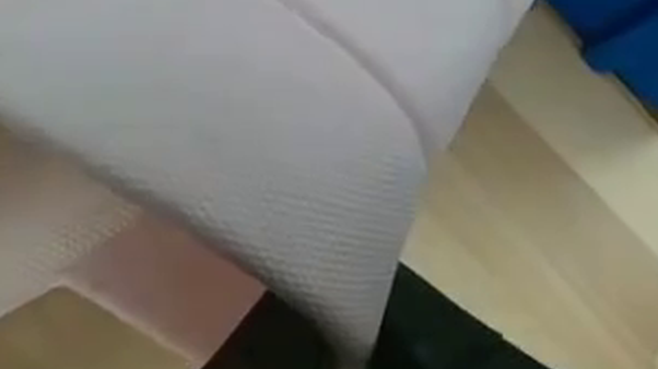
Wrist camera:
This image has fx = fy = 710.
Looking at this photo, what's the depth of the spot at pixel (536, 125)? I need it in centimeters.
21 centimeters.
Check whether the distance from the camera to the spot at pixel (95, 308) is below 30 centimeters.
Yep.
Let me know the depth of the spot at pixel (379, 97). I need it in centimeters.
9 centimeters.
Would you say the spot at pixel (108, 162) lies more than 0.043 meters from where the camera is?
Yep.
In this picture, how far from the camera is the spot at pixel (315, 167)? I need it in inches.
3 inches.
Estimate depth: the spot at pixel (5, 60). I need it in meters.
0.07 meters.
